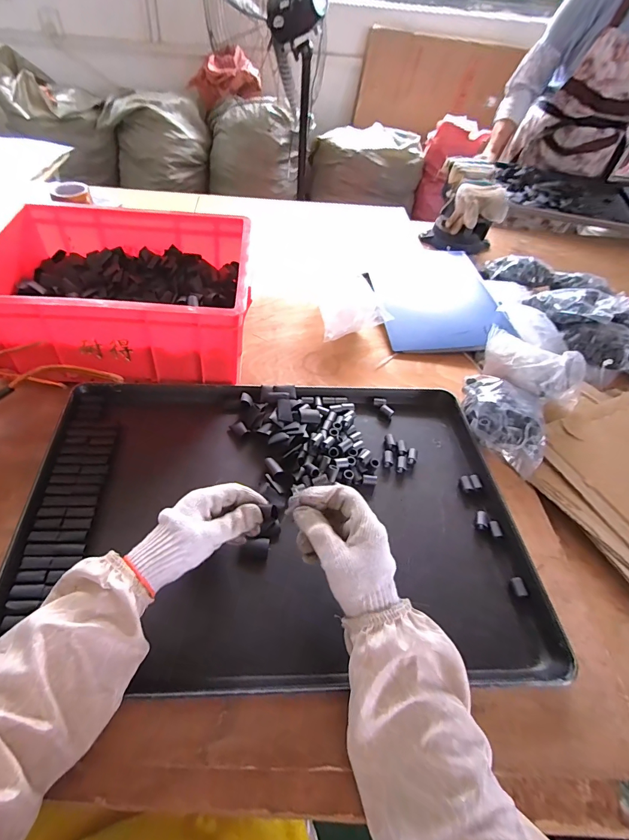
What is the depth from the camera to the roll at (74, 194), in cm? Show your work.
Opposite edges: (50, 194), (91, 197)
Real size parallel to the image plane ≈ 10.0 cm
Size in the image = √((91 - 50)² + (197 - 194)²) = 41 px
Focal length ≈ 380 px
Distance from the camera = focal length × real size / size in the image = 380 × 10.0 / 41 = 92.7 cm
